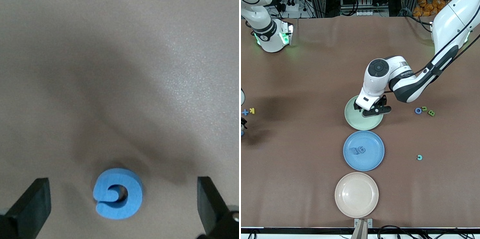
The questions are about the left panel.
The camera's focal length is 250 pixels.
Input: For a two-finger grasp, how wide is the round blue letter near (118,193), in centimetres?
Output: 3.1cm
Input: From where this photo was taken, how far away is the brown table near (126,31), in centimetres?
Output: 15.3cm
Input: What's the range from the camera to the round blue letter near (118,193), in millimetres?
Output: 158mm
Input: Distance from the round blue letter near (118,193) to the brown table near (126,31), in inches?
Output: 4.0in
